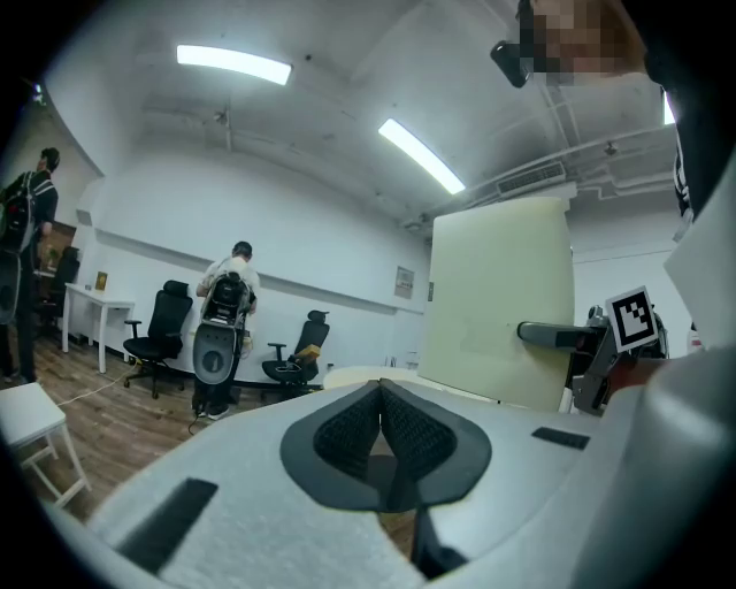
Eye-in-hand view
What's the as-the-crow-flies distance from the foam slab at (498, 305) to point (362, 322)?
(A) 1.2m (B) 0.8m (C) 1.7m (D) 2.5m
D
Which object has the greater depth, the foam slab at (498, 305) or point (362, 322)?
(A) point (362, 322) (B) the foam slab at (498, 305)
A
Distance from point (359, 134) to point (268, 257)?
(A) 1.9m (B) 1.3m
A
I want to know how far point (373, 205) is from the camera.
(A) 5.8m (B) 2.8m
B
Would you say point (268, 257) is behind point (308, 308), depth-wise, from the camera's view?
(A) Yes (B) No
B
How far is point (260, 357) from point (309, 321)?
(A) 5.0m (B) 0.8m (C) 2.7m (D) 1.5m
B
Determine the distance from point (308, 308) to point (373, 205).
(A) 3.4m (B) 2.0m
B
